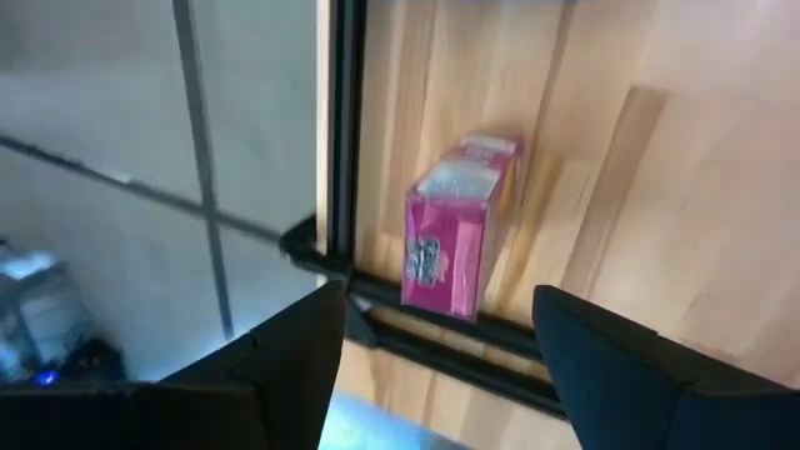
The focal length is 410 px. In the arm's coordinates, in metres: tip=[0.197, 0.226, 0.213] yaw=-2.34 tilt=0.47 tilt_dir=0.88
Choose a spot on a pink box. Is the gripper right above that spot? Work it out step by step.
Pink box: pixel (455, 225)
Spot straight below the gripper: (553, 156)
Error right in the image: about -0.026 m
Error up in the image: about -0.011 m
Image right, in the arm's axes = (cos(yaw), sin(yaw)) = (cos(-2.34), sin(-2.34)) = (-0.696, -0.718)
Image up, in the arm's axes = (-sin(yaw), cos(yaw)) = (0.718, -0.696)
Move = error right * image right + error up * image up = -0.026 * (-0.696, -0.718) + (-0.011) * (0.718, -0.696) = (0.010, 0.026) m
Goal = tip + move = (0.197, 0.226) + (0.010, 0.026) = (0.207, 0.252) m
Distance to move = sqrt(0.010^2 + 0.026^2) = 0.028 m
Lined up (within 0.02 m)? 0.028 >= 0.02, so no
